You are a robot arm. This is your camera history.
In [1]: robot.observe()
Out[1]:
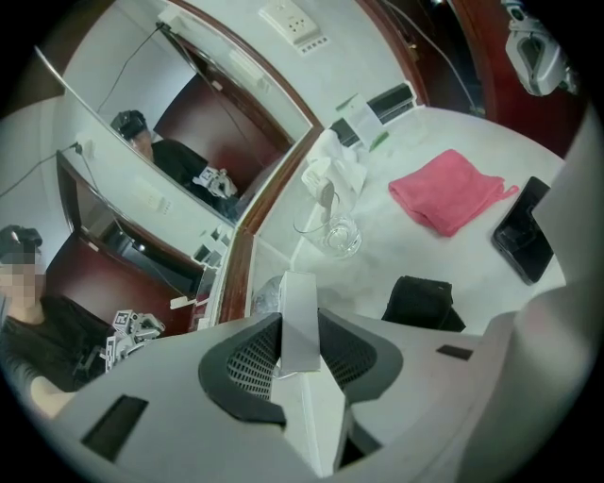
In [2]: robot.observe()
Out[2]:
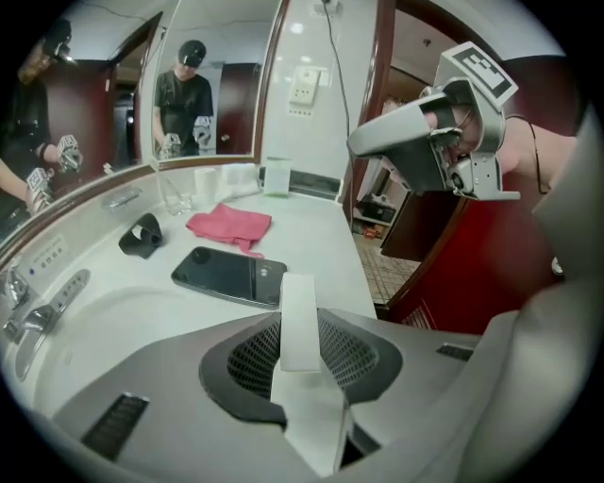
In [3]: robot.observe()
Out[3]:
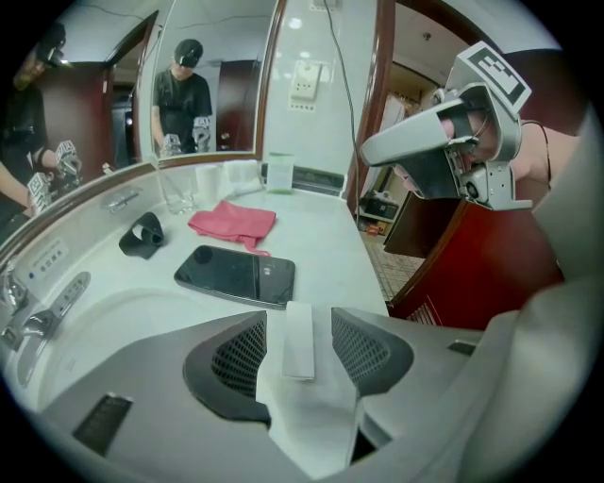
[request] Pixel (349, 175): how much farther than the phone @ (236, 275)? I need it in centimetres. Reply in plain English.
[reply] Depth difference is 33.3 cm.
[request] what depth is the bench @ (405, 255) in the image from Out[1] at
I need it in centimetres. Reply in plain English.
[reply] The camera is 16.4 cm from the bench @ (405, 255) in the image from Out[1].
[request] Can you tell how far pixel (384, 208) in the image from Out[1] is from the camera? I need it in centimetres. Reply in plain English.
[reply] Its depth is about 22.2 cm.
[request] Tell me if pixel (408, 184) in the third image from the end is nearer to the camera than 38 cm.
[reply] yes
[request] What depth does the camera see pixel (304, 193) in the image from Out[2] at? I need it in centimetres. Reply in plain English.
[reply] It's 58.5 cm away.
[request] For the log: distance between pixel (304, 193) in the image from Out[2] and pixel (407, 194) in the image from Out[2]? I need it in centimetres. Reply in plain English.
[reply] Somewhere around 154.0 cm.
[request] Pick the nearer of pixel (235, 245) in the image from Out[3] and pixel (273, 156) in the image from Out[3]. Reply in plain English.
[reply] Closer: pixel (235, 245) in the image from Out[3]
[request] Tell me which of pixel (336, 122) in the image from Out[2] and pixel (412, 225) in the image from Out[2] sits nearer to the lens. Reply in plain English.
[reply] Pixel (336, 122) in the image from Out[2] is nearer the lens.
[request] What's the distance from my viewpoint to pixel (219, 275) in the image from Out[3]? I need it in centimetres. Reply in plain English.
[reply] Roughly 17.7 cm.
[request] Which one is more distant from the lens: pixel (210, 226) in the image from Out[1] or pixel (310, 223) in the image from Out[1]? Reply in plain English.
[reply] Pixel (210, 226) in the image from Out[1], I'd say.
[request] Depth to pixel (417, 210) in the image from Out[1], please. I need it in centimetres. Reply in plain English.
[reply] The depth is 16.2 cm.
